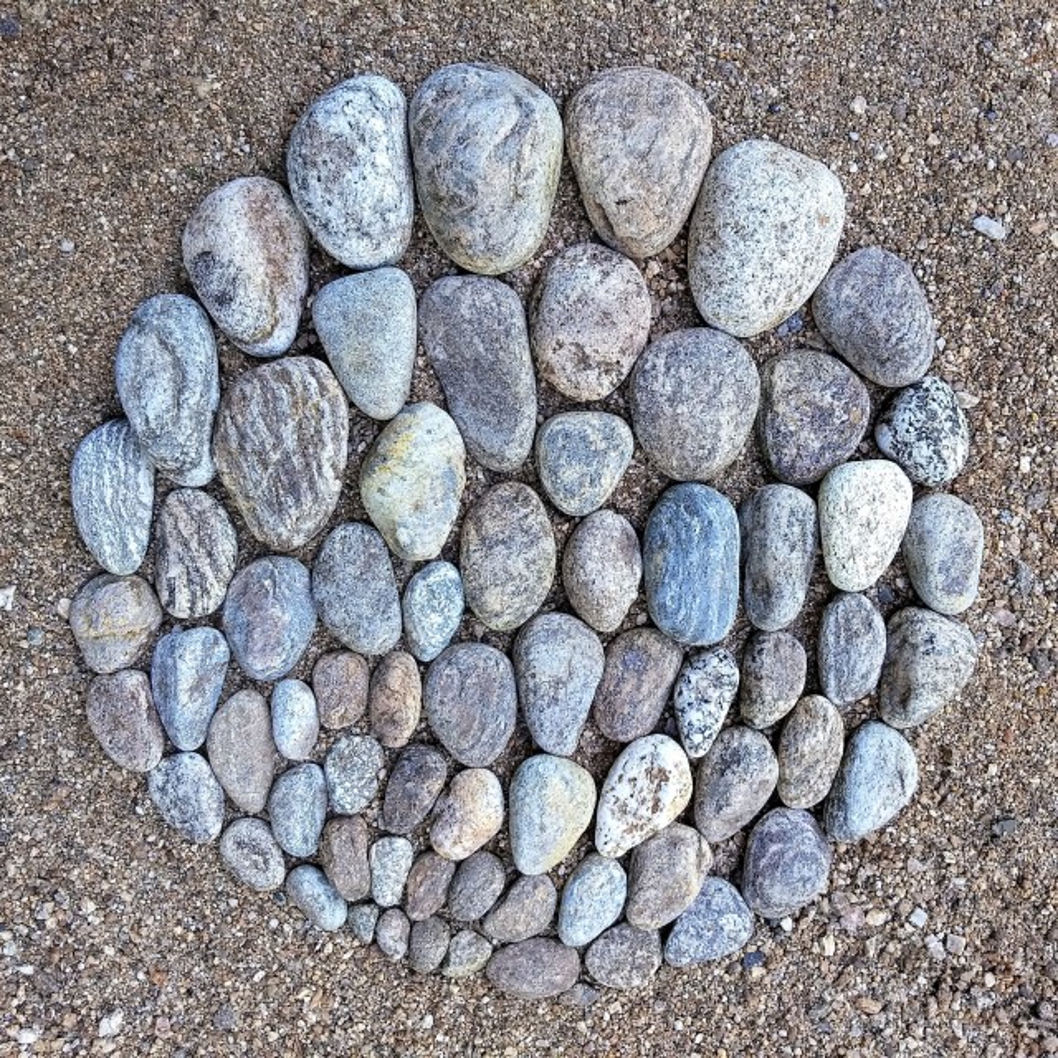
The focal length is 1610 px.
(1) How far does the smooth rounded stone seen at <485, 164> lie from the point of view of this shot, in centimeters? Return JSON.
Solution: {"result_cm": 77}
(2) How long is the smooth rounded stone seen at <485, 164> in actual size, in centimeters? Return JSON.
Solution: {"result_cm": 10}
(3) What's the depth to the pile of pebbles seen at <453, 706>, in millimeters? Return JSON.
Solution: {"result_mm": 821}
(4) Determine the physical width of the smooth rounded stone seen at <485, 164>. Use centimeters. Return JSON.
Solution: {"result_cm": 7}
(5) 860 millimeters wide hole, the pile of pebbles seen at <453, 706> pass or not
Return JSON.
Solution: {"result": true}
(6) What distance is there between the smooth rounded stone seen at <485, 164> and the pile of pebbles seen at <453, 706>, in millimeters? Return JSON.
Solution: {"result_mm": 270}
